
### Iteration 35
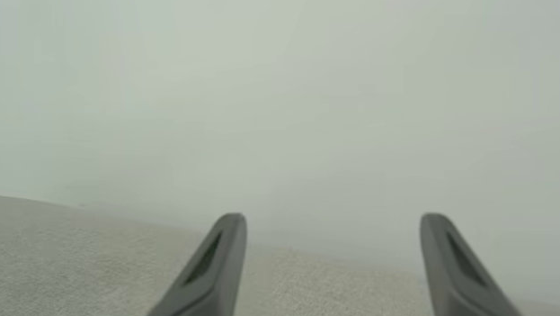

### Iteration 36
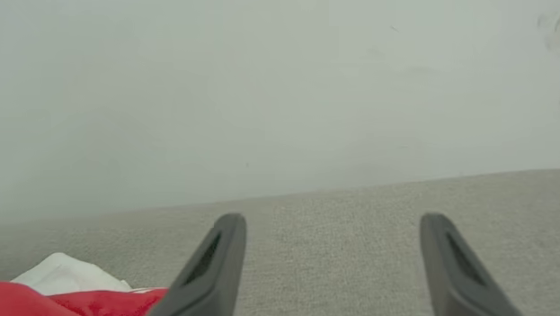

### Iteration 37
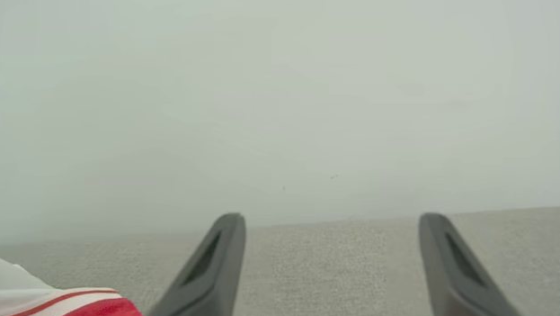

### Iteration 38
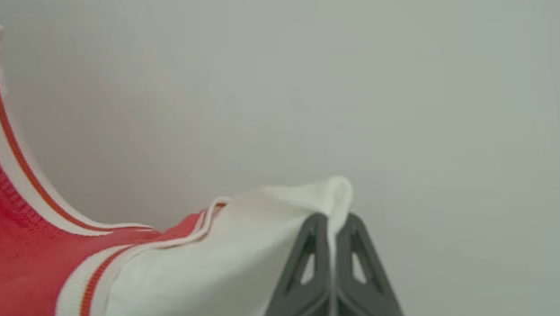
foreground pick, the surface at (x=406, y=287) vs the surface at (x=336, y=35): The surface at (x=336, y=35)
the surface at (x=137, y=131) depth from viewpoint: 35 cm
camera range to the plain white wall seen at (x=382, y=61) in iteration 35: 48 cm
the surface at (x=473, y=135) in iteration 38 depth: 27 cm
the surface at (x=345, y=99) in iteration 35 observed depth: 51 cm
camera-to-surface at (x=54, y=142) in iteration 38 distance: 38 cm
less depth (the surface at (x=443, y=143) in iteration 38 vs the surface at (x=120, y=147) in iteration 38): The surface at (x=443, y=143) in iteration 38
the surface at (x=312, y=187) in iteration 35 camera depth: 56 cm
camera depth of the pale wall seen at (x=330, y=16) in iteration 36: 53 cm
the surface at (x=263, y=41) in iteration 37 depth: 56 cm
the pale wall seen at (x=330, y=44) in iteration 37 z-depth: 54 cm
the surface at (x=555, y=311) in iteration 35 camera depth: 28 cm
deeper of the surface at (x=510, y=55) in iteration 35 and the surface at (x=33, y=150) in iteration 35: The surface at (x=33, y=150) in iteration 35
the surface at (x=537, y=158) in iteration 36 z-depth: 57 cm
